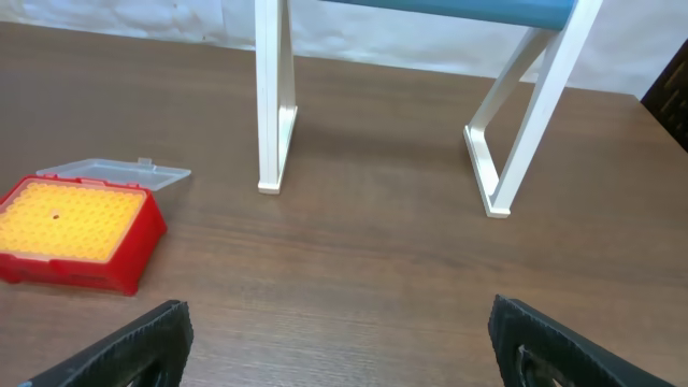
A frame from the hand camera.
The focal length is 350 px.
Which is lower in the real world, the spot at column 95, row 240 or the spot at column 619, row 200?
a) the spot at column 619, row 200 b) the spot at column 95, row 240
a
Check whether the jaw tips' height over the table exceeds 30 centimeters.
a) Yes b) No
b
